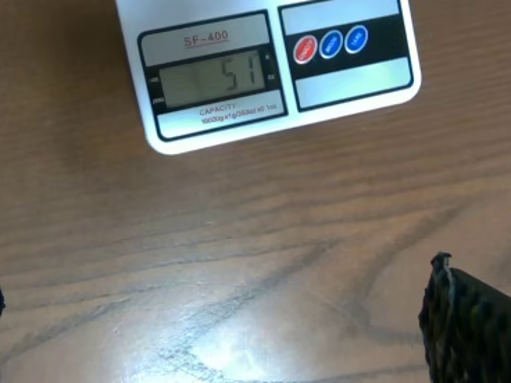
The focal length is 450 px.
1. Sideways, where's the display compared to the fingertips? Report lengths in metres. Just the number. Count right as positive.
0.004
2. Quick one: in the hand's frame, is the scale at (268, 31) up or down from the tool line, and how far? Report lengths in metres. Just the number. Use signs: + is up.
0.018
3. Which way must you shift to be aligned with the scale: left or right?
right
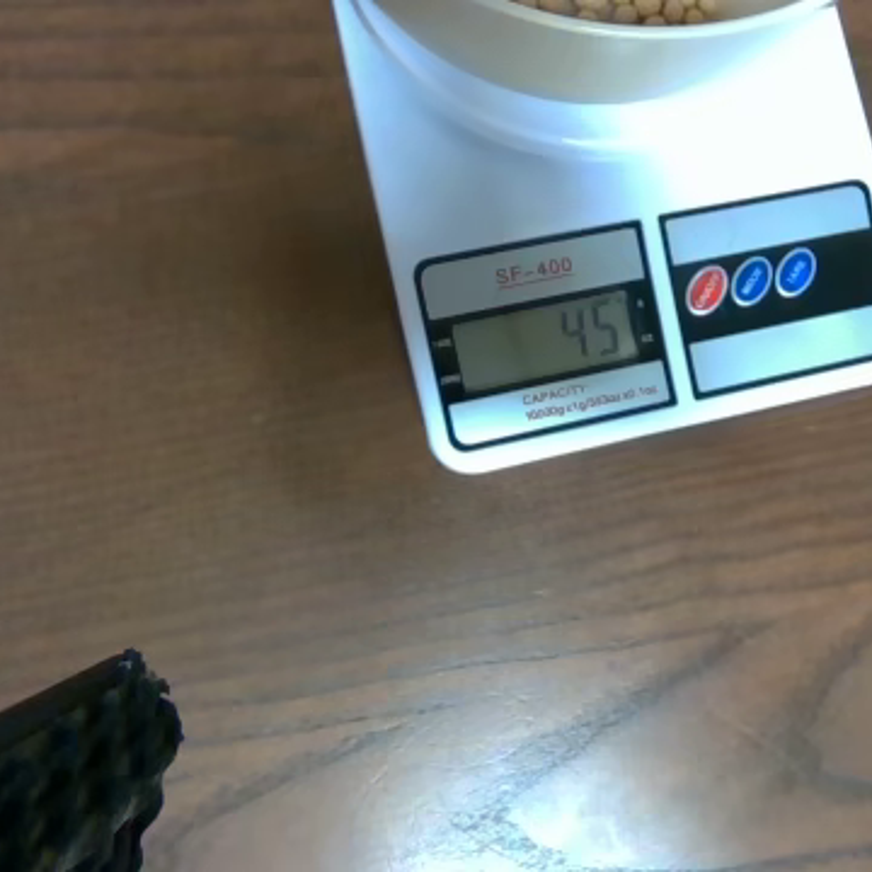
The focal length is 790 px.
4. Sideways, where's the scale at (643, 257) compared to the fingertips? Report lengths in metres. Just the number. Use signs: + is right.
0.028
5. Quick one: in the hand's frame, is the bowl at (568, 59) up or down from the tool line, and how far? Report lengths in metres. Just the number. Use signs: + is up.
0.071
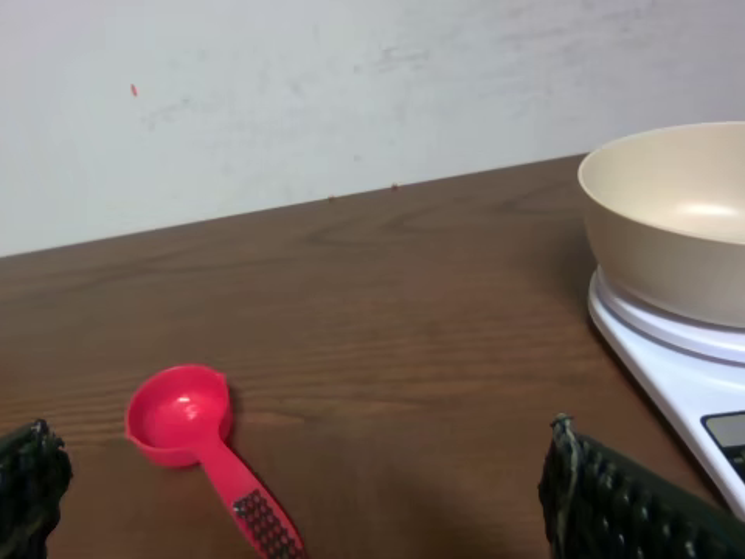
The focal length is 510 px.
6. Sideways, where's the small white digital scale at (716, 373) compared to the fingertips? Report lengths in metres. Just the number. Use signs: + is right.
0.212
